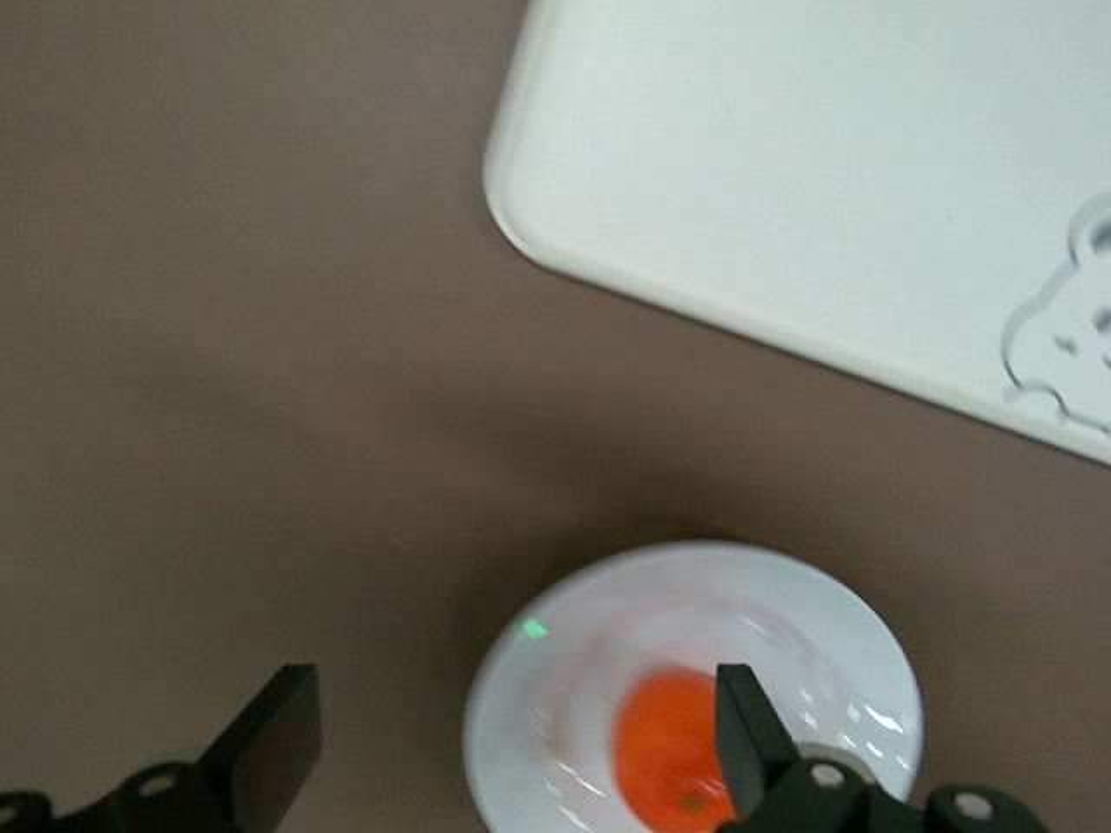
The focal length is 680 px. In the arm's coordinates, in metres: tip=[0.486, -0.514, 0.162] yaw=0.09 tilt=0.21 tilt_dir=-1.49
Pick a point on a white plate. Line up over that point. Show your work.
White plate: at (696, 606)
Going straight down, the gripper lands at: (540, 448)
Gap right in the image ≈ 0.074 m
Gap up in the image ≈ -0.070 m
Image right, in the arm's axes = (cos(yaw), sin(yaw)) = (cos(0.09), sin(0.09)) = (0.996, 0.090)
Image up, in the arm's axes = (-sin(yaw), cos(yaw)) = (-0.090, 0.996)
Move = gap right × image right + gap up × image up = 0.074 × (0.996, 0.090) + (-0.070) × (-0.090, 0.996) = (0.080, -0.063) m
Target = tip + move = (0.486, -0.514) + (0.080, -0.063) = (0.566, -0.577) m
Distance to move = √(0.080² + (-0.063)²) = 0.102 m
Already lined up (within 0.02 m)? 0.102 ≥ 0.02, so no
